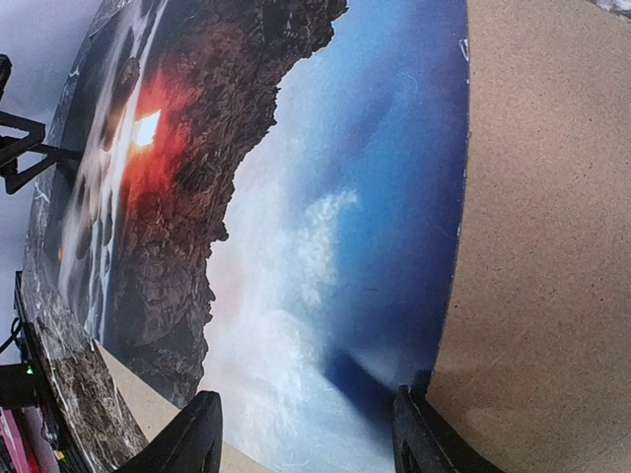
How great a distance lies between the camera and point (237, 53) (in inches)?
5.76

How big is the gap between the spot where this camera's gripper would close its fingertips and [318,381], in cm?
2.0

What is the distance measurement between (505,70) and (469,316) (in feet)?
0.251

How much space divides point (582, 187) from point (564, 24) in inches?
2.18

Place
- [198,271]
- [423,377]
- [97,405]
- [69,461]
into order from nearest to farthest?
[423,377], [198,271], [97,405], [69,461]

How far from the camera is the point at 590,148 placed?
0.070m

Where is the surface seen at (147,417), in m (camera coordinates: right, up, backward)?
(-0.100, -0.113, -0.176)

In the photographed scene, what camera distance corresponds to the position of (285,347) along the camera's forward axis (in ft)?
0.399

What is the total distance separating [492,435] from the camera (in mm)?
80

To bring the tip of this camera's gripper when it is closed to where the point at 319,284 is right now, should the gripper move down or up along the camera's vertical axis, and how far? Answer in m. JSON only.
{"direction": "up", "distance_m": 0.036}

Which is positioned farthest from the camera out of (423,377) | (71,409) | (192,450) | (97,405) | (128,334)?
(71,409)

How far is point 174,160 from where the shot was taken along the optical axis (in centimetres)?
16.6

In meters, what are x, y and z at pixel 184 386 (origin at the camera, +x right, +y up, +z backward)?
(-0.062, -0.076, -0.154)

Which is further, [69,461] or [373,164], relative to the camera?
[69,461]

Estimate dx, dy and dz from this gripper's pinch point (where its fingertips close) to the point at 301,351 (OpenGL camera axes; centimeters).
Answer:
(-0.2, 1.1, -2.4)

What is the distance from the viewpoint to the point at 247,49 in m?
0.143

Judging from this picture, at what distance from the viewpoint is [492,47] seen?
8.5cm

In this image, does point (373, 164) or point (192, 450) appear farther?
point (373, 164)

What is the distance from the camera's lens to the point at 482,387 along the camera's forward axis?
0.084m

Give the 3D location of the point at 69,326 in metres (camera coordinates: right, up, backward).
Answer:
(-0.223, -0.084, -0.256)

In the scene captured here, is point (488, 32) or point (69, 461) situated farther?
point (69, 461)

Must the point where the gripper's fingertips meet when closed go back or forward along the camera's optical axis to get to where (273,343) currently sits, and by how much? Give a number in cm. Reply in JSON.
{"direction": "forward", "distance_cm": 3.1}

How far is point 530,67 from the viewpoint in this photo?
3.12 inches

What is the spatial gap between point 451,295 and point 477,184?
0.109 ft

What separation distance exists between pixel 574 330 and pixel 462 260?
0.040m

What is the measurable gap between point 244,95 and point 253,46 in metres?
0.026

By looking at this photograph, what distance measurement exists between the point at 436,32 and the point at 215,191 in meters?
0.111
